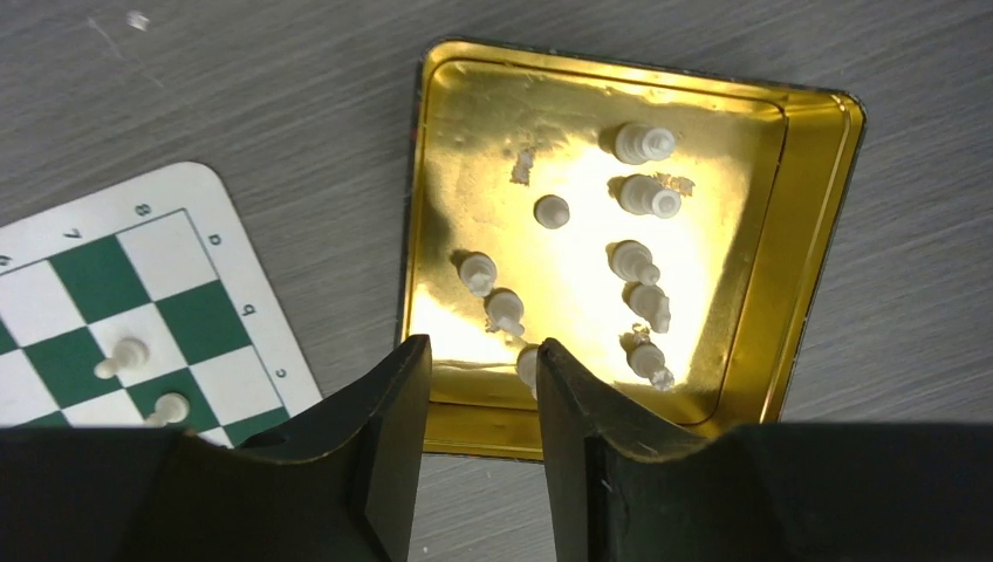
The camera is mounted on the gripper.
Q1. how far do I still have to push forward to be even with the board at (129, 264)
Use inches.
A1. 3.4in

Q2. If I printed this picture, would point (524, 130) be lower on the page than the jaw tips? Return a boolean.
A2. False

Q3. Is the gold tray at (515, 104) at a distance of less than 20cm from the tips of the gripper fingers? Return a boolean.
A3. True

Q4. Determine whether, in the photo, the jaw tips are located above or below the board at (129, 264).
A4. Below

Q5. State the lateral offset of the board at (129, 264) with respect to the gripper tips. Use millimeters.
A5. Left 174mm

